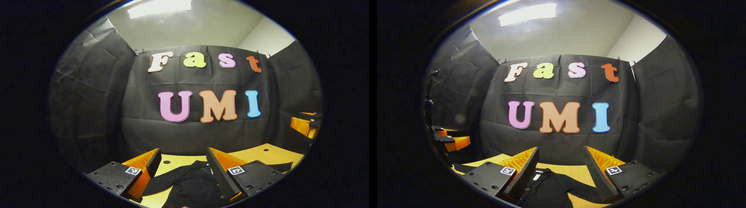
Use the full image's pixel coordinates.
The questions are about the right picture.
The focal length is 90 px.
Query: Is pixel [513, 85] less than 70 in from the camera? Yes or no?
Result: yes
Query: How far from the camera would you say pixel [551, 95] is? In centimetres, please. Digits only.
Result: 88.5
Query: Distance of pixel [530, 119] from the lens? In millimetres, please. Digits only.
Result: 854
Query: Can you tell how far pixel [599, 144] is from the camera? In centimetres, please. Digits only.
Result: 73.3
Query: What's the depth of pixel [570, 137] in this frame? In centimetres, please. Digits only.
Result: 78.0
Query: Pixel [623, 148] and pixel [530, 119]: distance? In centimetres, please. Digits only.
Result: 95.0
